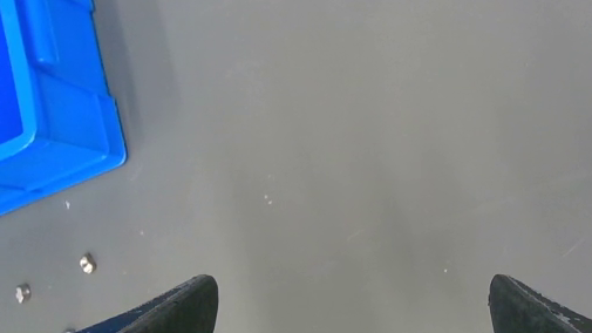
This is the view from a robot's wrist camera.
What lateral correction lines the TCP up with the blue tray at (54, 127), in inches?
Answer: left 7.8 inches
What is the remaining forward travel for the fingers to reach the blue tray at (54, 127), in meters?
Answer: approximately 0.159 meters
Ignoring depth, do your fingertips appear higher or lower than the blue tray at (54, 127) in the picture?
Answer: lower
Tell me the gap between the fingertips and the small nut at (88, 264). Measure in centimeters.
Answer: approximately 30.4 centimeters
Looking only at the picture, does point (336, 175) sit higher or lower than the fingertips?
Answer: higher
